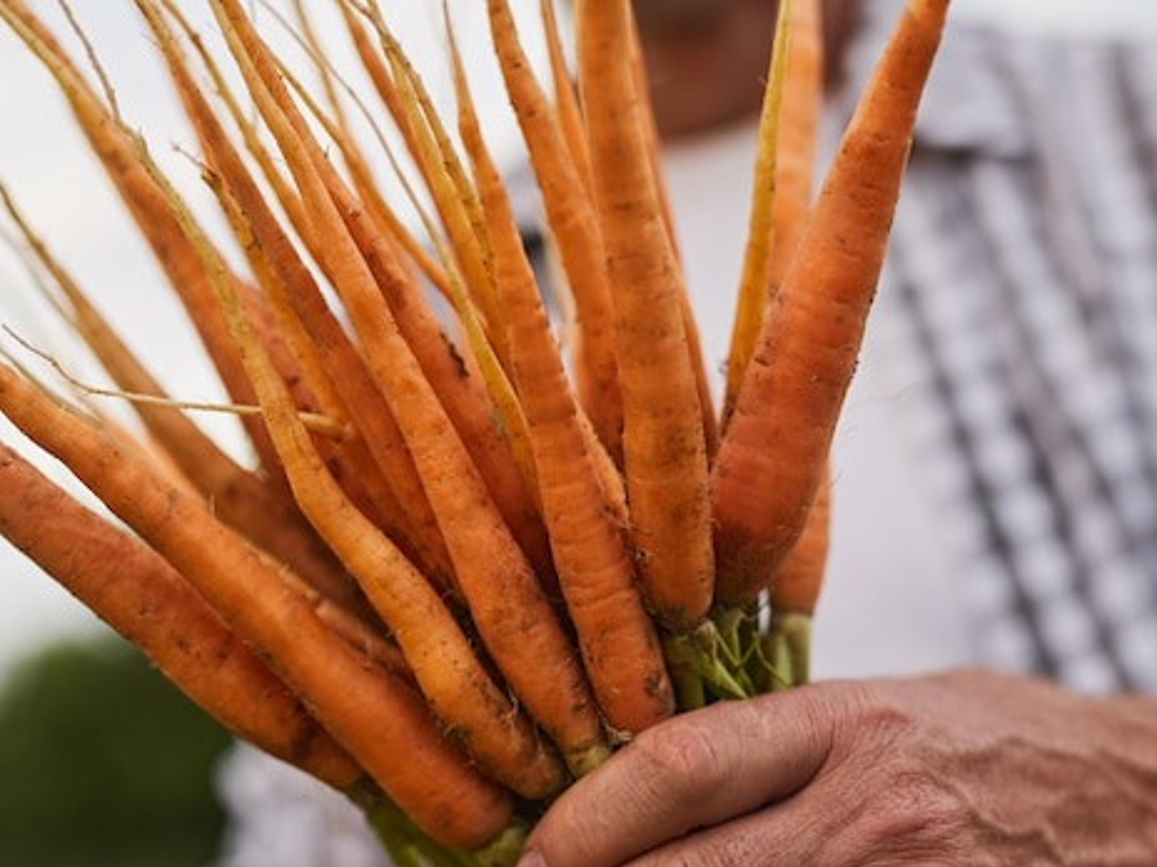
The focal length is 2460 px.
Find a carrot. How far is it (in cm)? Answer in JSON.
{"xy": [260, 611], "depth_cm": 51.7}
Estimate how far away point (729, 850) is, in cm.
50.2
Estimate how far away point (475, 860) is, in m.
0.538
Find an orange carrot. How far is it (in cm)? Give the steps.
Position in the image: (572, 489)
Endpoints: (472, 130), (642, 728)
Apparent span = √((642 - 472)² + (728 - 130)²) = 622 px
Actual span ≈ 12.8 cm
Distance = focal length × actual span / apparent span = 2460 × 12.8 / 622 = 50.6 cm
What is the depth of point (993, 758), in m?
0.537
